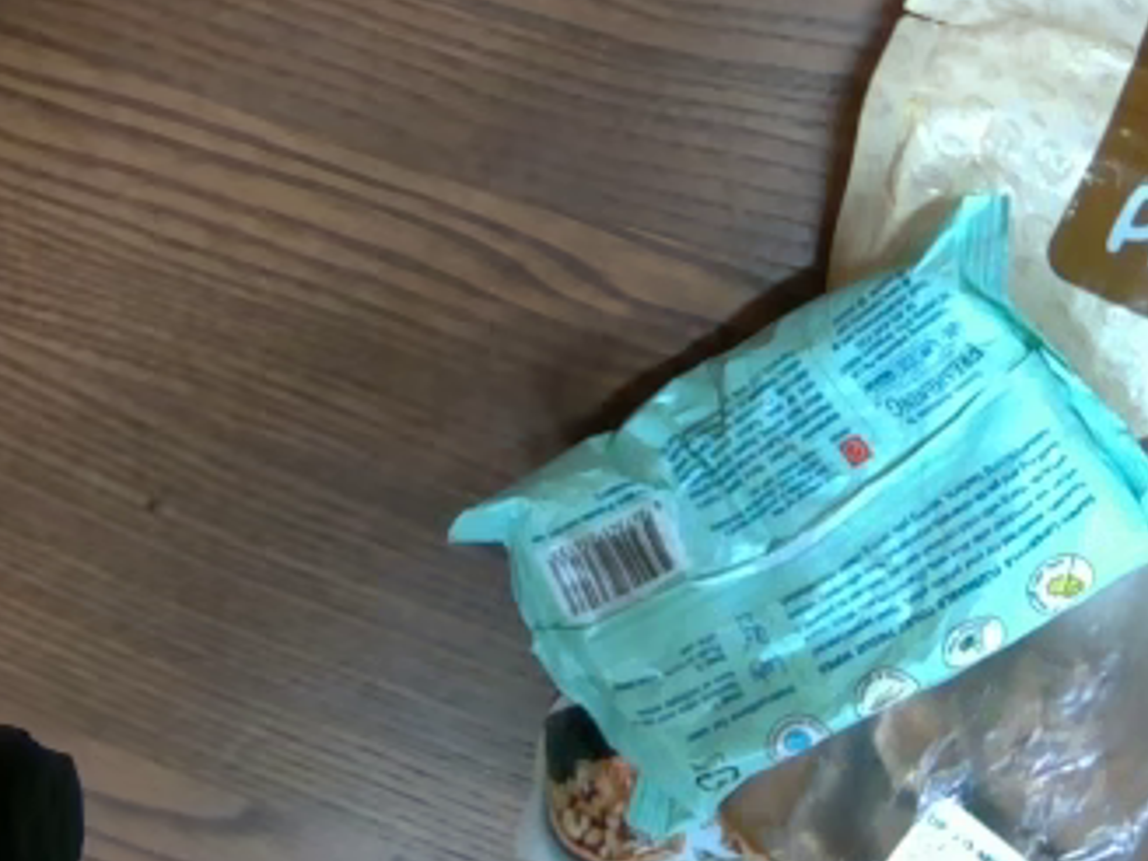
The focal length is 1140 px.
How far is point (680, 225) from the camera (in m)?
0.254
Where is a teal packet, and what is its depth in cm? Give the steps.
Location: (869, 495)
Endpoints: (561, 688), (1070, 372)
Size in the image = sqrt((1070 - 561)^2 + (688 - 372)^2) = 599 px
Physical size: about 11.4 cm
Distance from the camera = focal length * physical size / size in the image = 1140 * 11.4 / 599 = 21.7 cm
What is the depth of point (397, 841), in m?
0.283
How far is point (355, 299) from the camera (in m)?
0.264
